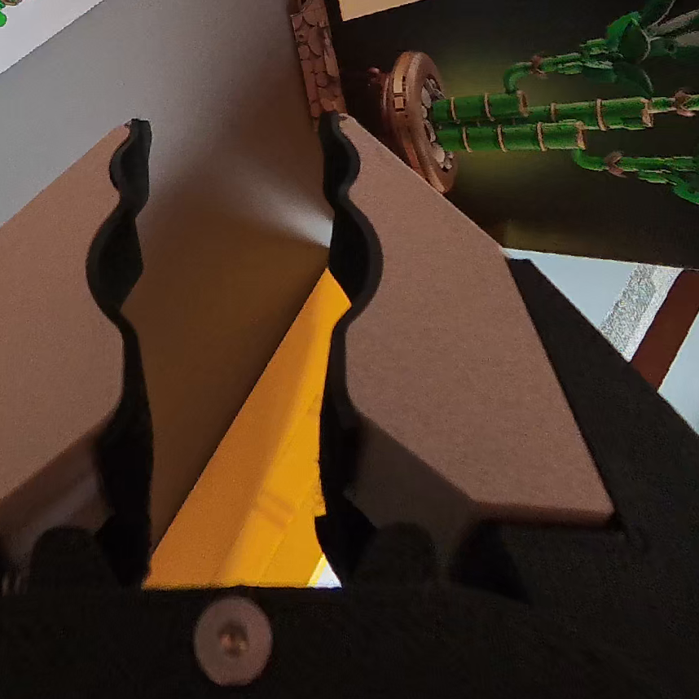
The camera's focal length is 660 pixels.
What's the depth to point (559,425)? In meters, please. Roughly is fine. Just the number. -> 0.08
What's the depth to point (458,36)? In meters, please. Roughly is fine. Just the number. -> 0.27
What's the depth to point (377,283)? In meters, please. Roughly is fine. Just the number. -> 0.09
